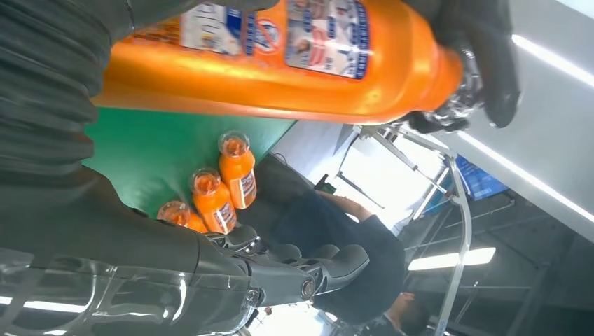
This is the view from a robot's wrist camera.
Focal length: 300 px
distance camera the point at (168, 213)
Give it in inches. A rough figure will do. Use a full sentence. The depth of the point at (168, 213) is 19in.
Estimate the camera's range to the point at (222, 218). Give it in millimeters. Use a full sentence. The z-distance from the camera to the point at (222, 218) is 581mm.
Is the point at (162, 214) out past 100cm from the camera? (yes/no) No
